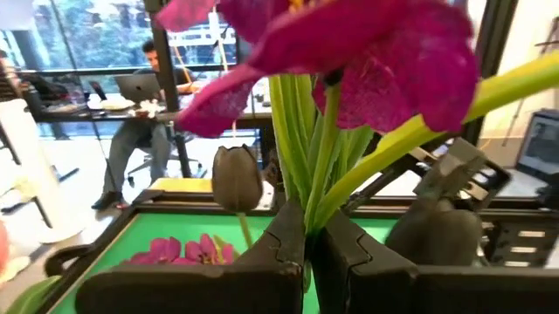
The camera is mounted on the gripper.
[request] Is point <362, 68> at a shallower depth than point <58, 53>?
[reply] yes
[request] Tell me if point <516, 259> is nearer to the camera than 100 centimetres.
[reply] yes
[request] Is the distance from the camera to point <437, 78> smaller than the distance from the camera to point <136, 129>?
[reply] yes
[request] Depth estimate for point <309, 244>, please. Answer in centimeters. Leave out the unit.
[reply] 8.8
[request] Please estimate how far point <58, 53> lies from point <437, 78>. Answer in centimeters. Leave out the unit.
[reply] 405.7
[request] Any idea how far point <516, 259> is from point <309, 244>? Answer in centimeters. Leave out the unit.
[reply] 78.9
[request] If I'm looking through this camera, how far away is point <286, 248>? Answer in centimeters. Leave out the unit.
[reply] 6.5
